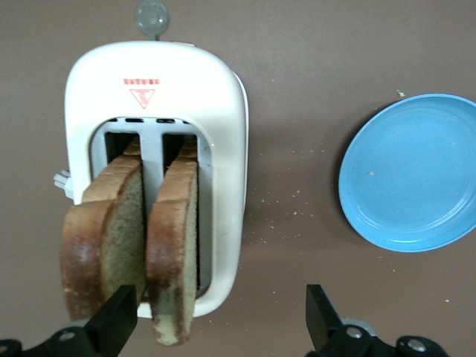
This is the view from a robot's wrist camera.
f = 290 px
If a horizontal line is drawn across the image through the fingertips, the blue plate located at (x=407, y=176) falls above it.
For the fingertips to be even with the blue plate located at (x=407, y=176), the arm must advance 20 centimetres.
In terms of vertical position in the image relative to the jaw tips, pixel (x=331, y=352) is further down.
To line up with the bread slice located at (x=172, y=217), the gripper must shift left.
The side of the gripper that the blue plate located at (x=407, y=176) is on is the right.
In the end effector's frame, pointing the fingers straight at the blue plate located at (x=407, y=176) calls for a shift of 22 centimetres right and 5 centimetres up.
